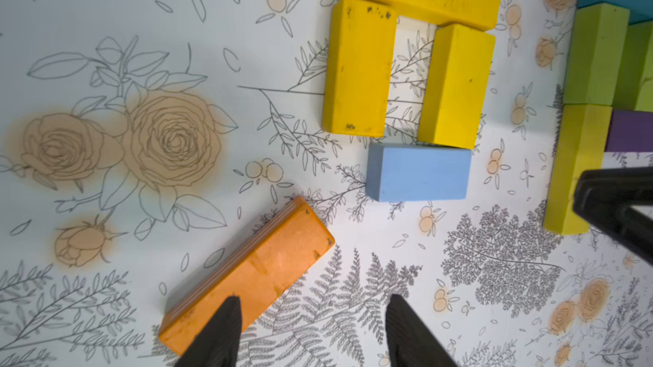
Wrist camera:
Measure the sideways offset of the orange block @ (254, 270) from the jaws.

Should be 1.0 inches to the left.

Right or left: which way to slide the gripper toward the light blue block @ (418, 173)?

right

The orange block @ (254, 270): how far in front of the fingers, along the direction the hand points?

It's 1.2 inches.

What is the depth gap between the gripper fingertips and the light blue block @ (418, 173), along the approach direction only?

The light blue block @ (418, 173) is 2.6 inches ahead.

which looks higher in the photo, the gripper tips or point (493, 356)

In the photo, the gripper tips appear higher than point (493, 356).

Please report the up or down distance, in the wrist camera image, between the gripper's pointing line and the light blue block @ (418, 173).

0.5 inches up in the wrist view.

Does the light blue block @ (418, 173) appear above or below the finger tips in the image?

The light blue block @ (418, 173) appears above the finger tips in the image.

